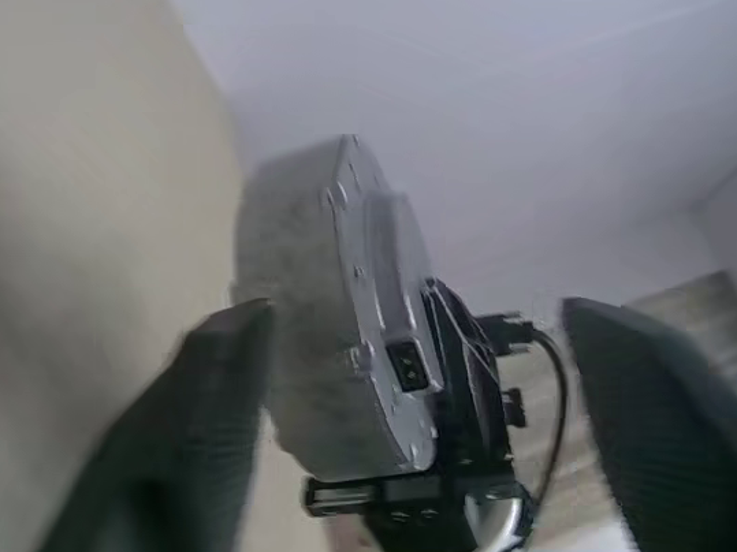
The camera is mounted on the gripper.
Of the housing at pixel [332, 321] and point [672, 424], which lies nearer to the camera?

When the housing at pixel [332, 321] and point [672, 424] are compared by distance to the camera, the closer is point [672, 424].

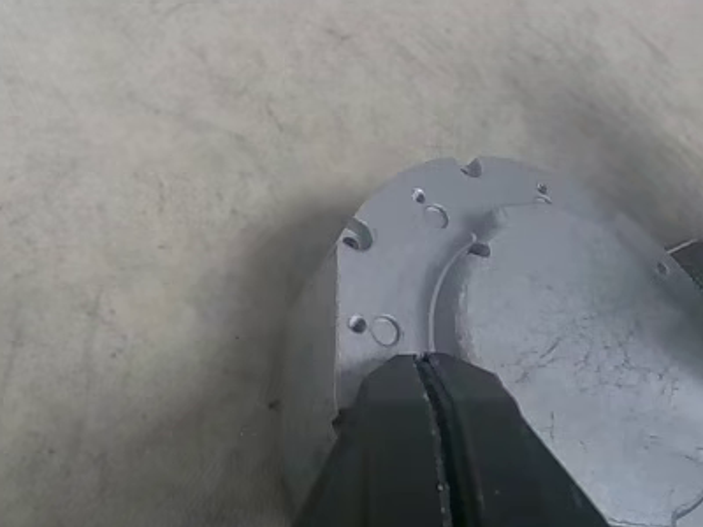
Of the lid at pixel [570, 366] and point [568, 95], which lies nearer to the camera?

When the lid at pixel [570, 366] and point [568, 95] are compared by distance to the camera, the closer is the lid at pixel [570, 366].

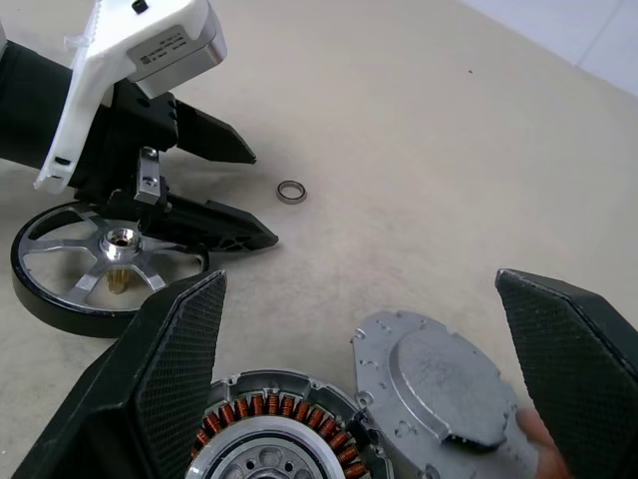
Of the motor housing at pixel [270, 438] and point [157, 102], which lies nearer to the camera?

When the motor housing at pixel [270, 438] and point [157, 102] are compared by distance to the camera, the closer is the motor housing at pixel [270, 438].

